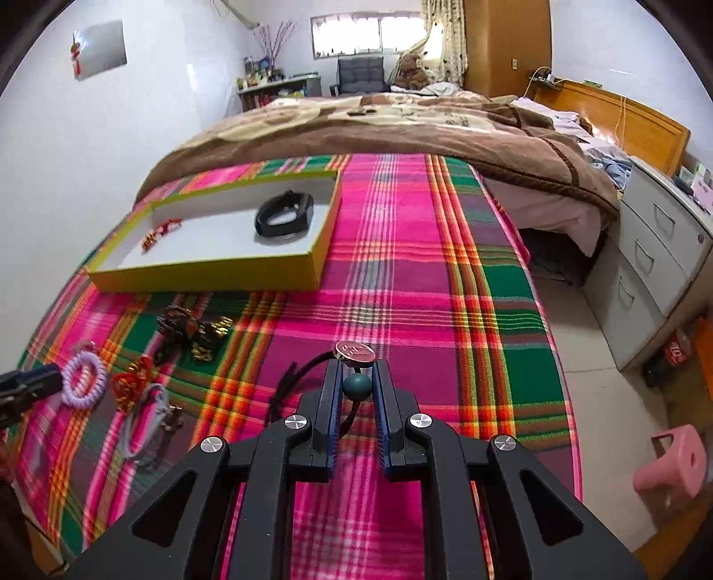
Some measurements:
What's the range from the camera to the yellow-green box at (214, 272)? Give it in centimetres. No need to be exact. 18cm from the camera.
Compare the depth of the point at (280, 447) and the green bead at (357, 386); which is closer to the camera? The point at (280, 447) is closer to the camera.
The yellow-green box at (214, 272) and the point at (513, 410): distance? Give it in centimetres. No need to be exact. Just about 21cm.
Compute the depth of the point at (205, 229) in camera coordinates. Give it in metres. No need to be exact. It's roughly 0.27m from the lens.
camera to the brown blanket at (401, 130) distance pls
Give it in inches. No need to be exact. Its depth is about 29in.
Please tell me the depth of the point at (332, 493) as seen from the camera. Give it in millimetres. 104mm.
